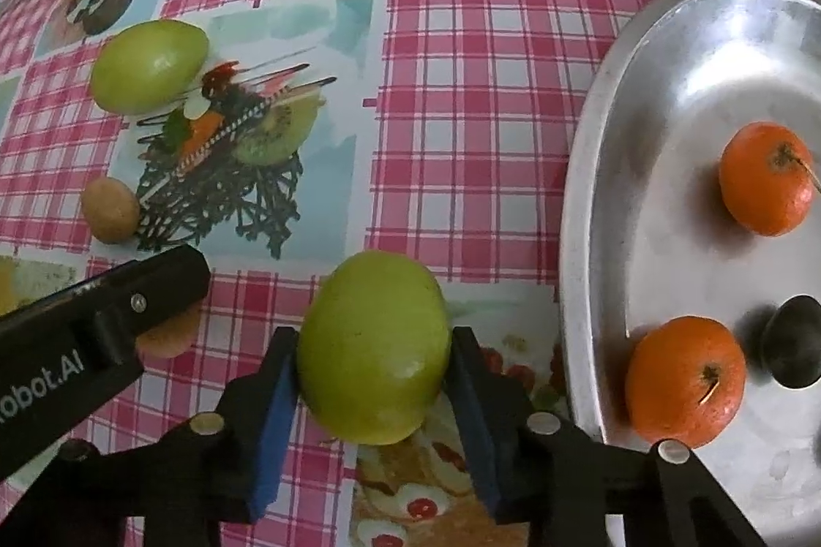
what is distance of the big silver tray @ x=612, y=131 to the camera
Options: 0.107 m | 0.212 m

0.107 m

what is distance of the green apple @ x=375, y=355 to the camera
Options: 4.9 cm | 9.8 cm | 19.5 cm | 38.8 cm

9.8 cm

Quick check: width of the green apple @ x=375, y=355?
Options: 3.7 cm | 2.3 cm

3.7 cm

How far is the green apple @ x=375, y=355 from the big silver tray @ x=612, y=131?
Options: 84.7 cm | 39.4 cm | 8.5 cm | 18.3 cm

8.5 cm

